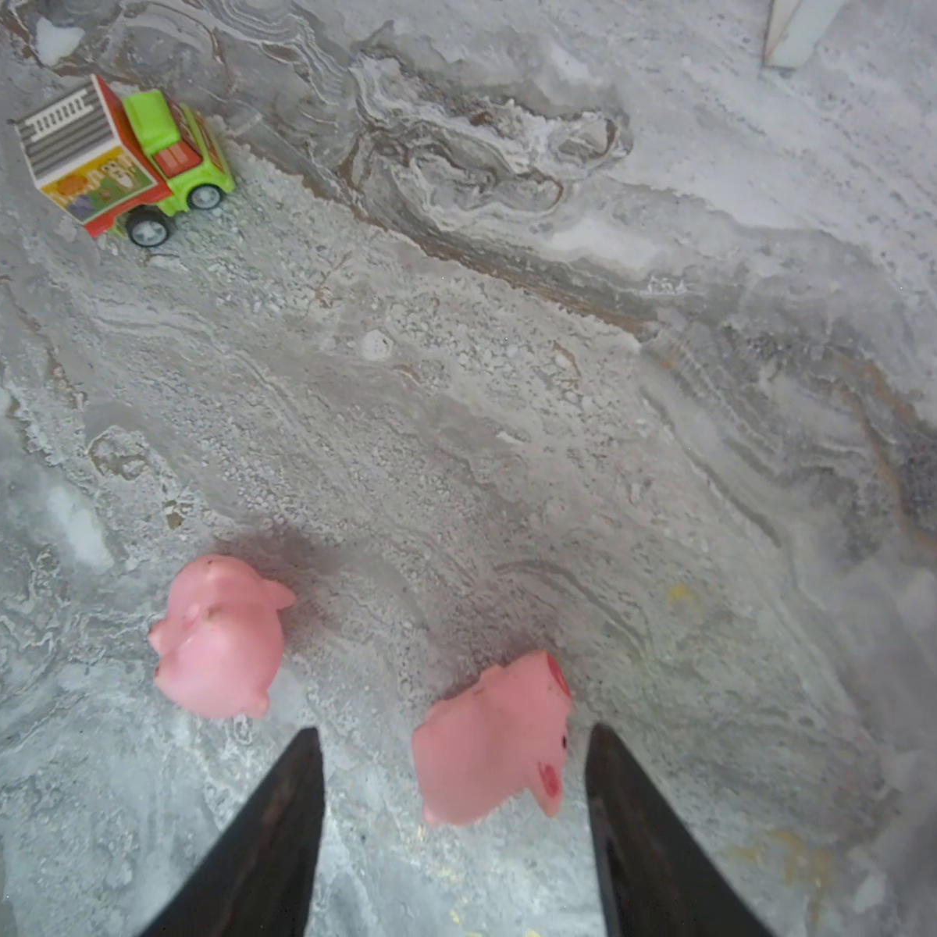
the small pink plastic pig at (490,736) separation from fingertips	0.039 meters
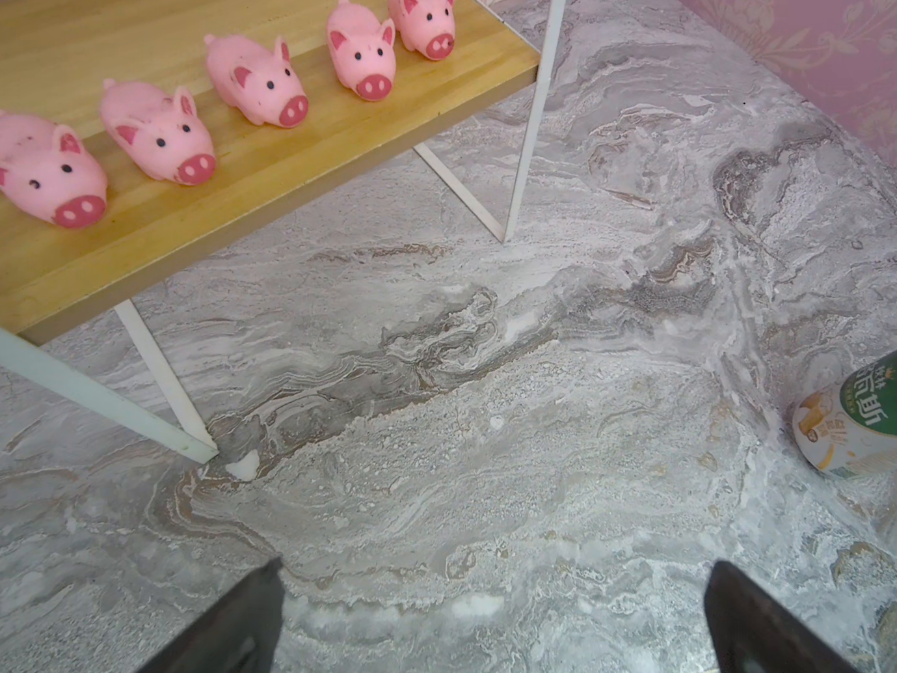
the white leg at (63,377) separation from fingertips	0.202 meters
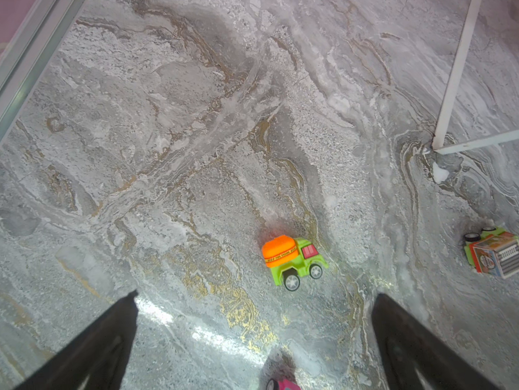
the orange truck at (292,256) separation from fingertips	0.113 meters
